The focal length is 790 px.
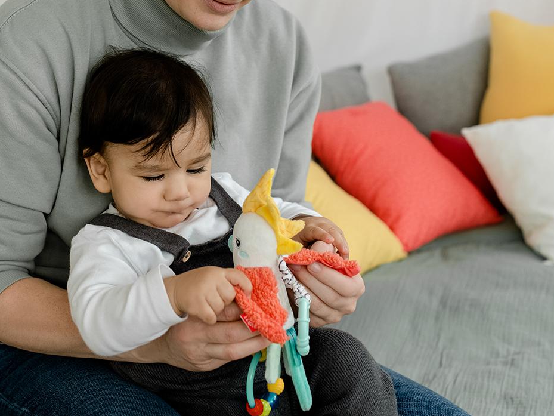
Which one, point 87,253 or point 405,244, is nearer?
point 87,253

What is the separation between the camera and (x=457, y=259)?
2.11 m

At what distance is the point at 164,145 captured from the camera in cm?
98

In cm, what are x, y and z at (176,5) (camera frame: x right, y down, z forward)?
(-14, -29, 111)

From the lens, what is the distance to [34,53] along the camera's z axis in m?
1.05

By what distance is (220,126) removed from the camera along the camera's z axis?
1.23 metres

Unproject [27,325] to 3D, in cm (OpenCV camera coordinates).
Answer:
(-32, 15, 102)

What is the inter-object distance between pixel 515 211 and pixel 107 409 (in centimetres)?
152

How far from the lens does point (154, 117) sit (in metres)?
0.98

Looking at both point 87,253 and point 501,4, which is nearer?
point 87,253

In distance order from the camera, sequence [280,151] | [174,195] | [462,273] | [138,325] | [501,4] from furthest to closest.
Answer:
[501,4] → [462,273] → [280,151] → [174,195] → [138,325]

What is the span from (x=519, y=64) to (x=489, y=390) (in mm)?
1247

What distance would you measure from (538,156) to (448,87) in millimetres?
429

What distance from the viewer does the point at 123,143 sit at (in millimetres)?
1000

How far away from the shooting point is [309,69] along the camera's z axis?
1.37m

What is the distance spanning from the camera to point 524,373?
158 cm

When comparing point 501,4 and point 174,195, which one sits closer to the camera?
point 174,195

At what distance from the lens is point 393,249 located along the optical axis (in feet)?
6.90

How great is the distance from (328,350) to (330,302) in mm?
94

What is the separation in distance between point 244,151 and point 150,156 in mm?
305

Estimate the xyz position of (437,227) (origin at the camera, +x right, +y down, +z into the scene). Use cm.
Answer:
(44, 5, 219)

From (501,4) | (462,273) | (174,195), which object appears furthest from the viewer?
(501,4)

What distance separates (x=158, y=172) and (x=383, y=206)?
1.22m
